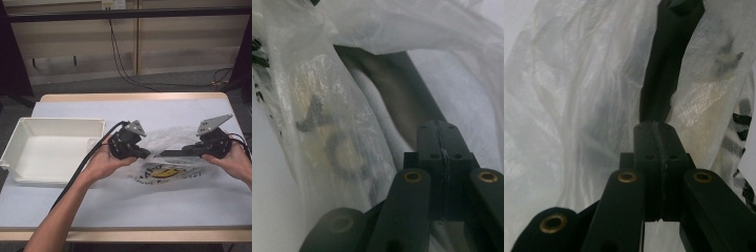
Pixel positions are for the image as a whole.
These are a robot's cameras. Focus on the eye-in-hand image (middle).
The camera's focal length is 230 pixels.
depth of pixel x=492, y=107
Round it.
8 inches

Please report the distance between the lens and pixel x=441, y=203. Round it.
3 inches

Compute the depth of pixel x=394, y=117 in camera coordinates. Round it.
8 inches

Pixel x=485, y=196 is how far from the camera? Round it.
2 inches

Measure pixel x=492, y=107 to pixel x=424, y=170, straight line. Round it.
6 inches

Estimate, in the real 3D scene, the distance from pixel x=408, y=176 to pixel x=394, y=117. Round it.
5 inches

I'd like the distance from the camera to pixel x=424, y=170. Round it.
3 inches

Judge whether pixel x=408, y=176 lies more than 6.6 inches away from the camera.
no

